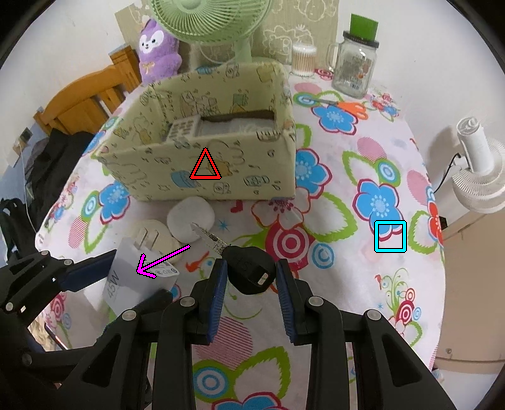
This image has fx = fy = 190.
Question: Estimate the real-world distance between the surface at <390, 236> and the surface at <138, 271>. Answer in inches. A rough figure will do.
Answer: 10

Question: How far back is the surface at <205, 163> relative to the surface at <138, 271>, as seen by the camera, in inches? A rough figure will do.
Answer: 2

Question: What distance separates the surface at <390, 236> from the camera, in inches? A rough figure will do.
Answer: 8

